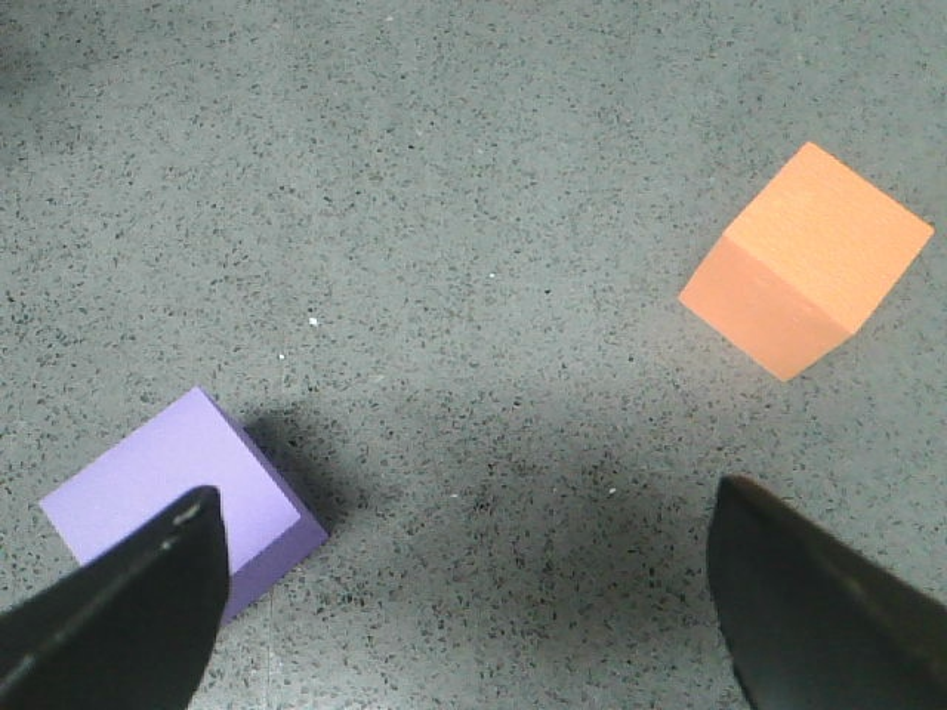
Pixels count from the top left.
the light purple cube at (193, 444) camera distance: 24.5 cm
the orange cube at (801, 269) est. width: 5.9 cm
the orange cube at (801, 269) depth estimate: 27.6 cm
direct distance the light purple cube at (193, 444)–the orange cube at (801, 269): 22.8 cm
